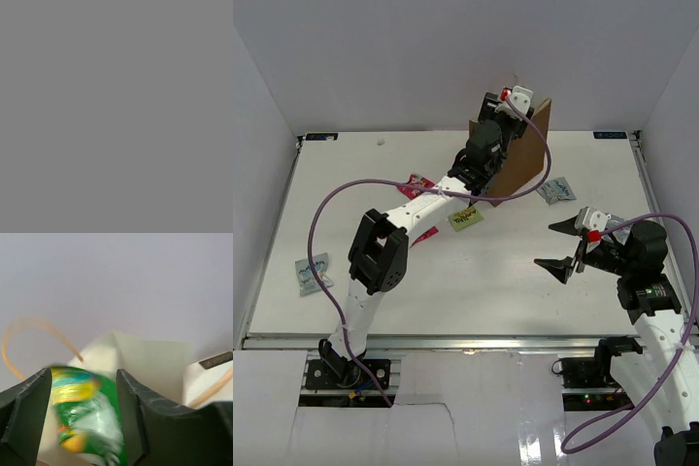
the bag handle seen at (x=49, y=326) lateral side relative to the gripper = Left
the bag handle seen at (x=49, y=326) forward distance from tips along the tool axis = 20.7 centimeters
